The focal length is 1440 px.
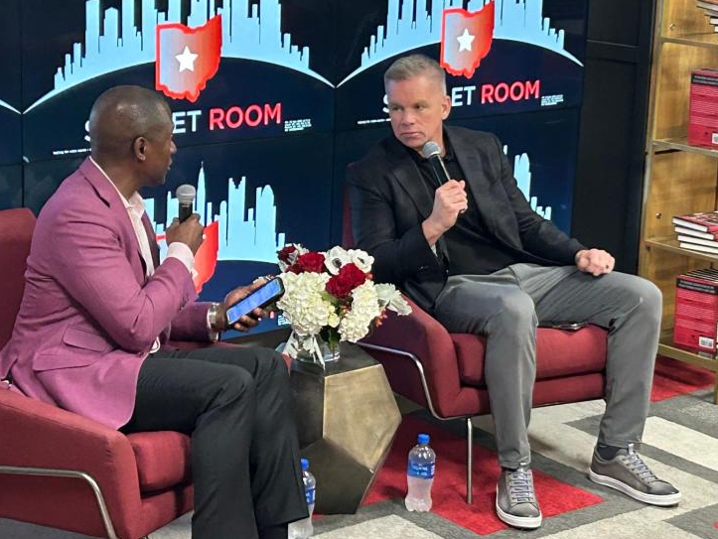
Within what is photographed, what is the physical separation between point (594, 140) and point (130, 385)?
9.94ft

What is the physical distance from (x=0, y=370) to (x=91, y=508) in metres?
0.51

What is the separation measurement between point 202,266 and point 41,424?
1.57 meters

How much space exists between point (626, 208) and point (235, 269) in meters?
1.83

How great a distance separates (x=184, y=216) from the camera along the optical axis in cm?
402

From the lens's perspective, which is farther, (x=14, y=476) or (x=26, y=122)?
(x=26, y=122)

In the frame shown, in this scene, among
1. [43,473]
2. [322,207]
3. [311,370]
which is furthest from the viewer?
[322,207]

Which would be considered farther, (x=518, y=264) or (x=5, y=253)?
(x=518, y=264)

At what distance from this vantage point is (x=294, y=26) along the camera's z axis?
514 cm

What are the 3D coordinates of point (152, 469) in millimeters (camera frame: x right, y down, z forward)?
(-523, 505, 3659)

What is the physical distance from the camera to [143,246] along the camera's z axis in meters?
4.04

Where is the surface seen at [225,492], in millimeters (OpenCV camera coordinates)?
(-342, 573, 3714)

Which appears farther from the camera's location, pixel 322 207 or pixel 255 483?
pixel 322 207

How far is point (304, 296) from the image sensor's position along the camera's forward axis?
167 inches

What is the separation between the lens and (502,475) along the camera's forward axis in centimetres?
463

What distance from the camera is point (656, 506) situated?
468 cm

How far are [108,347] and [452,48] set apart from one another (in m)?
2.29

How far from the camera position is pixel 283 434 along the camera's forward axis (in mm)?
3893

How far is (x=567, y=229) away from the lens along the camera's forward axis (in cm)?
617

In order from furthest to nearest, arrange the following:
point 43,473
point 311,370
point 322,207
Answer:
point 322,207 > point 311,370 > point 43,473

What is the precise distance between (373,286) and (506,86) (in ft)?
5.61

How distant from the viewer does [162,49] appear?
4835 mm

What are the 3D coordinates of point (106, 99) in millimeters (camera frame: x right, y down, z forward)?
(-675, -454, 3849)
